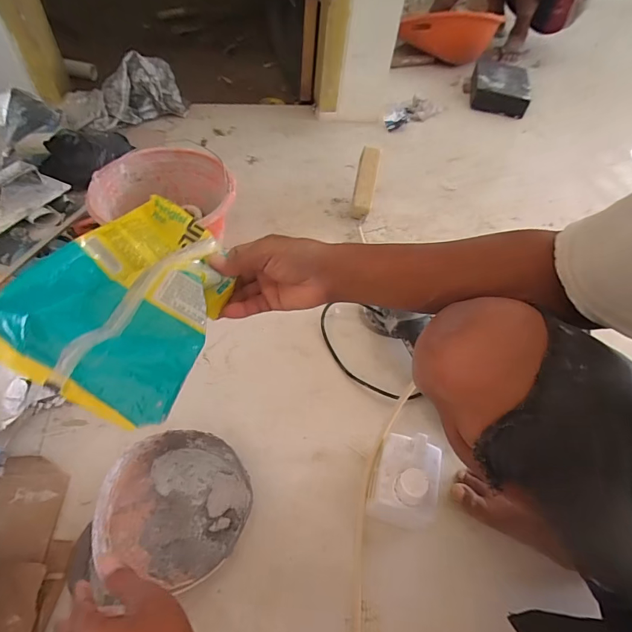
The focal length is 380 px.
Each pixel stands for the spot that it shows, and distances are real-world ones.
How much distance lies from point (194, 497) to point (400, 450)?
0.952ft

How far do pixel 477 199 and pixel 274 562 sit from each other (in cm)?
99.0

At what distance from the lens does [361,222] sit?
3.084ft

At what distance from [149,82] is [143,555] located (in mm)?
1200

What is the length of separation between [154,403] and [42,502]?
351 mm

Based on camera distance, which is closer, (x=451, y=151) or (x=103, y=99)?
(x=103, y=99)

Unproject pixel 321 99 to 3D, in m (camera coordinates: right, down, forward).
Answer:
(0.019, -0.702, 1.243)

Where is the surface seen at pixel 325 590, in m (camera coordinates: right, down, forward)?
(0.013, 0.357, 0.498)

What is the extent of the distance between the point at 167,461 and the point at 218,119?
1102 mm

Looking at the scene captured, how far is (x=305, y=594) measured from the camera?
19.40 inches

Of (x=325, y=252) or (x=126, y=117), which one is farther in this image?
(x=126, y=117)

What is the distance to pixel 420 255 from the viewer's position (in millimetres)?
369

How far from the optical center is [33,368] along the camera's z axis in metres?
0.293

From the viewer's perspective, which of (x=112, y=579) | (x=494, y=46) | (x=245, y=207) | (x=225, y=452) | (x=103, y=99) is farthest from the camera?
(x=494, y=46)

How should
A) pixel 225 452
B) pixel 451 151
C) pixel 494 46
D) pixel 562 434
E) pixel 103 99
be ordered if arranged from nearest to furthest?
pixel 562 434 < pixel 225 452 < pixel 103 99 < pixel 451 151 < pixel 494 46

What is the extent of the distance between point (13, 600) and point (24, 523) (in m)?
0.084

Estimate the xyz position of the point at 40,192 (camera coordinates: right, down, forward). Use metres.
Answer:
(-0.612, -0.275, 0.849)

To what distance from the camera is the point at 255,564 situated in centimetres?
49.9

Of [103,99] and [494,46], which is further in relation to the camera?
[494,46]

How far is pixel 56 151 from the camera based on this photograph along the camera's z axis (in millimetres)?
906

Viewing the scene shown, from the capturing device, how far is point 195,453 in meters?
0.557

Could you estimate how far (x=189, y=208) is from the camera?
0.847 m

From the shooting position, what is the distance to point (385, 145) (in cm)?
119.9
